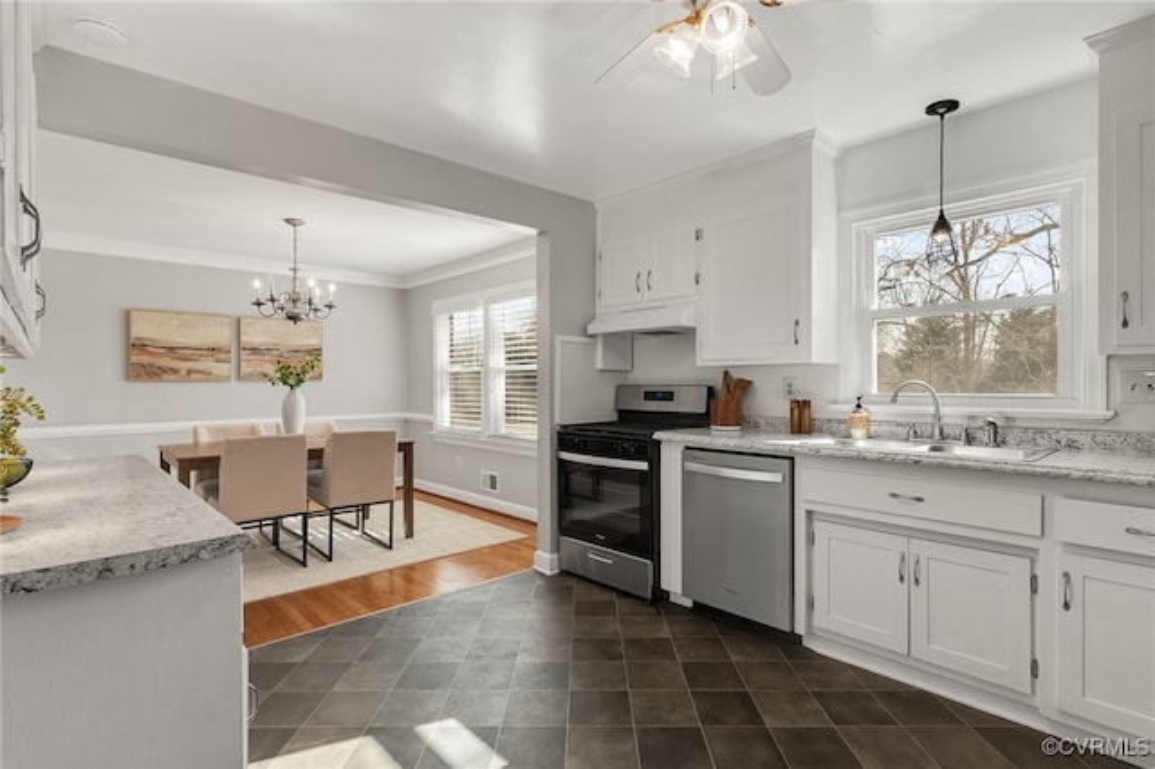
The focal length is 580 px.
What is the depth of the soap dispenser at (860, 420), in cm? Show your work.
Opposite edges: (859, 396), (859, 440)
Physical span ≈ 21.8 cm
Span in the image = 440 - 396 = 44 px
Depth = focal length * physical span / span in the image = 580 * 21.8 / 44 = 287.4 cm
